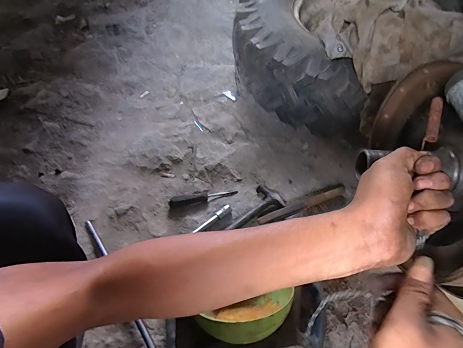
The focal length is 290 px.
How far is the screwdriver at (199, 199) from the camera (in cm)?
73.1
